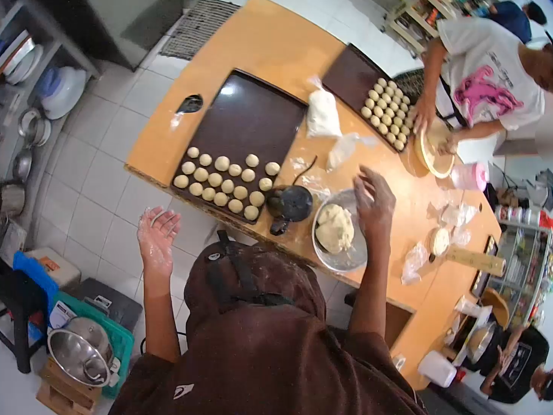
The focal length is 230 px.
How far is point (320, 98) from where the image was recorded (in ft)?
1.971

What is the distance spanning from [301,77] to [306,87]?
0.035 m

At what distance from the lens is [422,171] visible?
2.503 feet

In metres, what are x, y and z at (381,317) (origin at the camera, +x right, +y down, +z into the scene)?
(0.205, 0.206, 0.378)

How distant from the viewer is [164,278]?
14.84 inches

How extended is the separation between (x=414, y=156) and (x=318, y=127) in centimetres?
41.5

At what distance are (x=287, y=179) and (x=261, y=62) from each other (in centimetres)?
35.1

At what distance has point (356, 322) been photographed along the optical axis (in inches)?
14.94

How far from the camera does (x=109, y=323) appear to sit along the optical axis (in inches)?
31.91

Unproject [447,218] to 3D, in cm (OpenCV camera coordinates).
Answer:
(70.9, 3.8, 77.7)

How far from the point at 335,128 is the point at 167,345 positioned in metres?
0.665

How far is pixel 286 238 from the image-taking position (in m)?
0.631

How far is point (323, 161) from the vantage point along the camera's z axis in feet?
2.148

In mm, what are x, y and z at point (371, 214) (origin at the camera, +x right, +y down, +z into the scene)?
(171, 11, 397)

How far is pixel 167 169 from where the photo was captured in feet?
1.761

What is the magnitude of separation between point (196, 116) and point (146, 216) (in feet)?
0.966

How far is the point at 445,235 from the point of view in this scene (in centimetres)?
78.1
